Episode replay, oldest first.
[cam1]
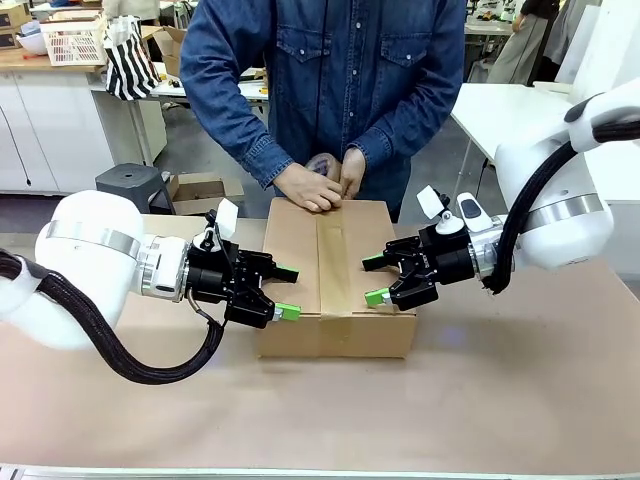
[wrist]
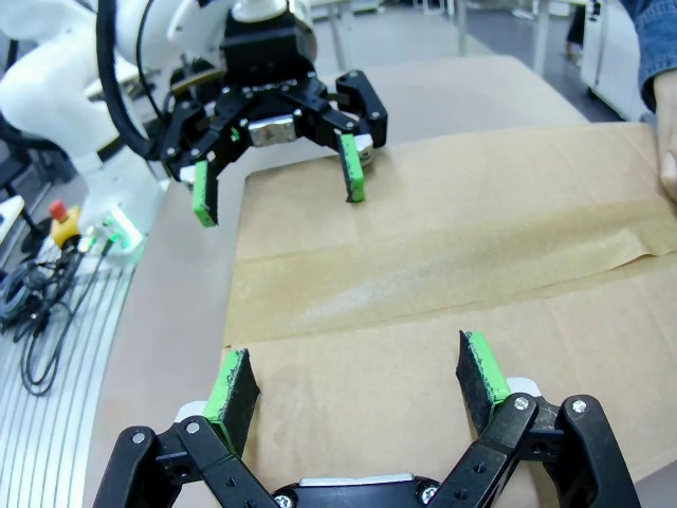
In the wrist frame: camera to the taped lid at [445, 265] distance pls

18.0 cm

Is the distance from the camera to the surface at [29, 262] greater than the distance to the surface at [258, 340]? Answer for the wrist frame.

yep

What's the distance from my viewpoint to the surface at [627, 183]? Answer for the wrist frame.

20.6 cm

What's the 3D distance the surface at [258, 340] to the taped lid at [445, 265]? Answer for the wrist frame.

9.5 cm

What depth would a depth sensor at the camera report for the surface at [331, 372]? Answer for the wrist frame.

15.3 cm

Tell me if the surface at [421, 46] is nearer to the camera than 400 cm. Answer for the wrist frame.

yep

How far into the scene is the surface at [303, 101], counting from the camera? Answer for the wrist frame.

23.8 cm

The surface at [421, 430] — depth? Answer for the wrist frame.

13.1 cm

